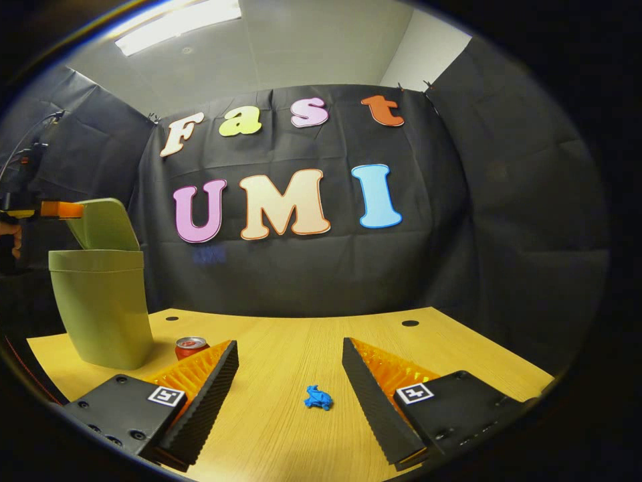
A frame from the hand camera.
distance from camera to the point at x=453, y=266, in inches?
~28.8in
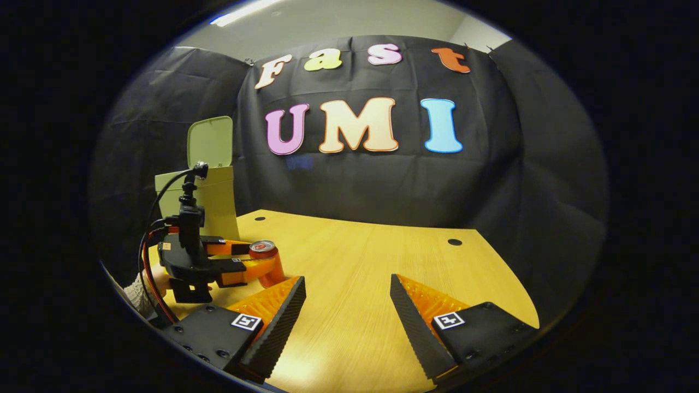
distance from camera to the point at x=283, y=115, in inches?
~29.9in
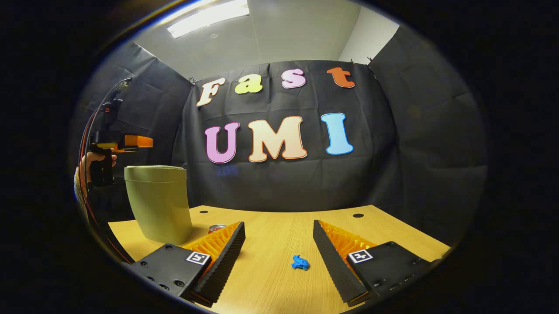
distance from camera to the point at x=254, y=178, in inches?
~32.0in
